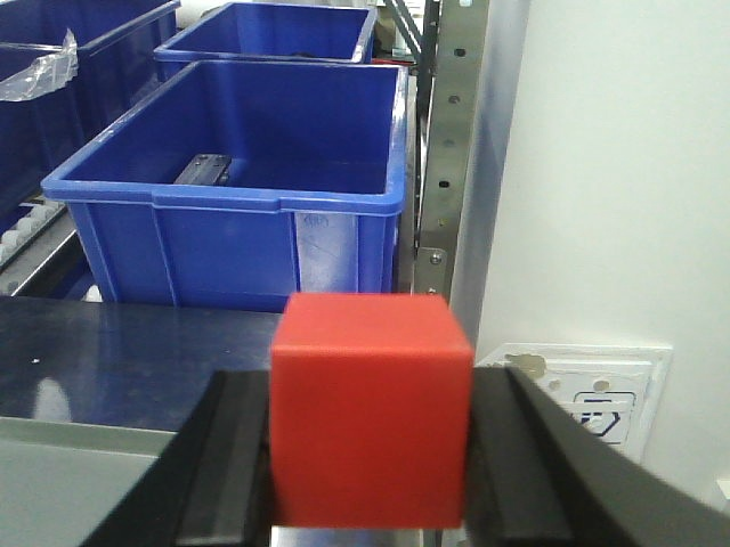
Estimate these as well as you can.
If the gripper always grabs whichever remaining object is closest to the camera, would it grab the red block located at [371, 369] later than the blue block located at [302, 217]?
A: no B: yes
A: no

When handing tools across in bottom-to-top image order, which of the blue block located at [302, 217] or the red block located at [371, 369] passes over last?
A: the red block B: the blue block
B: the blue block

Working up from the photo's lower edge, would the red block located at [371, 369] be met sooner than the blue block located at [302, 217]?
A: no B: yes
B: yes

